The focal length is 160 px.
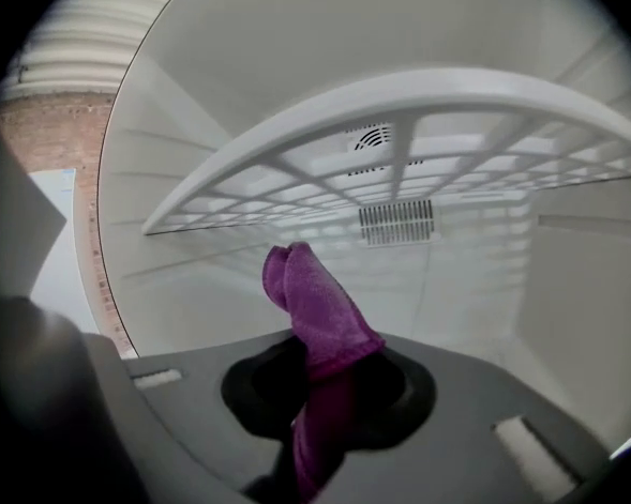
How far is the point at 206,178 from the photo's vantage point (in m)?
0.046

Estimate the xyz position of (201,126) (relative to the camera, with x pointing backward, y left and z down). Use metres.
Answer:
(-0.135, 0.129, -0.136)

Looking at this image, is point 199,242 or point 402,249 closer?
point 199,242

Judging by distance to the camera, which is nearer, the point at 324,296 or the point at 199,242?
the point at 324,296

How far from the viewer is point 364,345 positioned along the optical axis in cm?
7.5

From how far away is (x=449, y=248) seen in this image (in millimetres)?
149

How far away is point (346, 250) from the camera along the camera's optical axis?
0.667 feet

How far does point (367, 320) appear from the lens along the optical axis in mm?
208

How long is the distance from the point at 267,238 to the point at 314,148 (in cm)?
13.9

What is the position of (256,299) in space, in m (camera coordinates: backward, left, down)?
(-0.202, 0.077, 0.061)

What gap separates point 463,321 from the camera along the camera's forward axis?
149mm

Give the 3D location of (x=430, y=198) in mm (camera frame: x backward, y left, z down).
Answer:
(-149, -126, -60)

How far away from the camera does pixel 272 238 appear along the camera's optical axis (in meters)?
0.234

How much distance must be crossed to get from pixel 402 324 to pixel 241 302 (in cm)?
20.6

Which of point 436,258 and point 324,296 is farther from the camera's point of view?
point 436,258

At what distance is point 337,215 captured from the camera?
0.653ft

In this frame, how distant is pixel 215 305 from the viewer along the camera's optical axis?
0.498ft

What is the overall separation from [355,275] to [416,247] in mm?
83

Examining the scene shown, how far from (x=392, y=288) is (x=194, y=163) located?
0.265 metres

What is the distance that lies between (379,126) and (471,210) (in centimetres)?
14.4

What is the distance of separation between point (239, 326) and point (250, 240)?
4.13 inches
